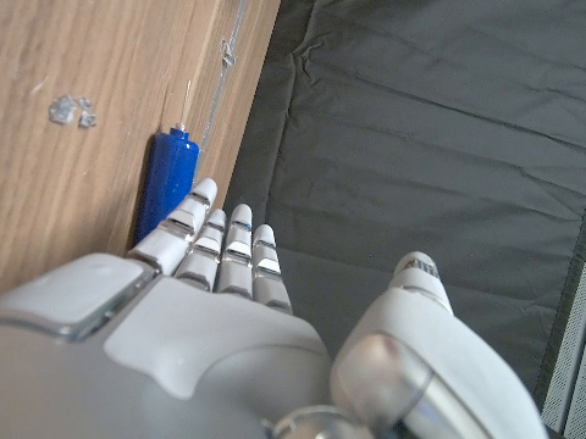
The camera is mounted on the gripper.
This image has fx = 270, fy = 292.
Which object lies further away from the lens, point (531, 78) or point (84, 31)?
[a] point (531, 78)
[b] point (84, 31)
a
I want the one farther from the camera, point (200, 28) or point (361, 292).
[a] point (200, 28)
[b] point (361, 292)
b
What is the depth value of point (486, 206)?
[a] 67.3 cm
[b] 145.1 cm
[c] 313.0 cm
a
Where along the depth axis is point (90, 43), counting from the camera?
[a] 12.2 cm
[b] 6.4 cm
a
